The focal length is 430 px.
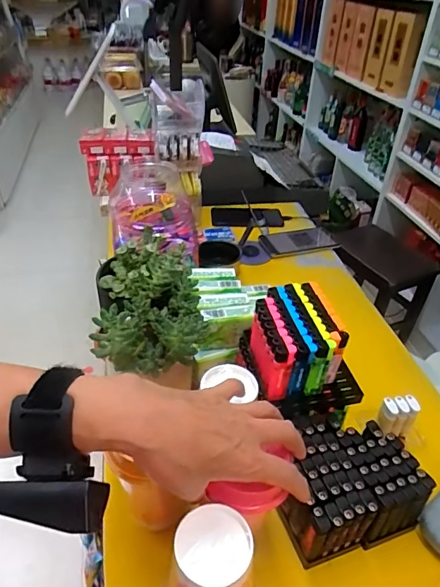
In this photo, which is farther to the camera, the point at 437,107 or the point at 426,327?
the point at 426,327

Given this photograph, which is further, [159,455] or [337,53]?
[337,53]

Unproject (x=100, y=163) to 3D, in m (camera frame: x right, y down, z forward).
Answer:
(-0.267, -0.290, 0.970)

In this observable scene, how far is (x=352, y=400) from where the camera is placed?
18.84 inches

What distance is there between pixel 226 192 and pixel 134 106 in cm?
48.8

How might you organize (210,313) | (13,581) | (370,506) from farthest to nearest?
(13,581) → (210,313) → (370,506)

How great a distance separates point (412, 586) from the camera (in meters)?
0.41

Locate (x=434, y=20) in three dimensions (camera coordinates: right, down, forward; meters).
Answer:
(0.761, -0.970, 1.545)

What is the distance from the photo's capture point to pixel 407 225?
195.5 centimetres

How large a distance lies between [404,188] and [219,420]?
1824mm

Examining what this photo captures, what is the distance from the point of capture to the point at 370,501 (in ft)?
1.30

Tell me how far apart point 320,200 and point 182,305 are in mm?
763

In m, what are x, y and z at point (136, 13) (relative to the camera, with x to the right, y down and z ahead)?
(-0.432, -1.449, 2.246)

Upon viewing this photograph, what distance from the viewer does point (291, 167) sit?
49.68 inches

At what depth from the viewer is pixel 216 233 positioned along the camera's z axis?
0.84 m

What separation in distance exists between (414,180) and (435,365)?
3.186 ft

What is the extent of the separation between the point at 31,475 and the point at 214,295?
0.35 meters

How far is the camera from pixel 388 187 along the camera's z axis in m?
1.94

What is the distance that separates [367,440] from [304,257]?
461 mm

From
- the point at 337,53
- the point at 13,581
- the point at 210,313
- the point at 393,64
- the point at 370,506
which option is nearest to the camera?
the point at 370,506

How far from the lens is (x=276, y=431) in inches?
13.26

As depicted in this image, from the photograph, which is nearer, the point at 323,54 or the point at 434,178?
the point at 434,178

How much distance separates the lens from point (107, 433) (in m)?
0.26
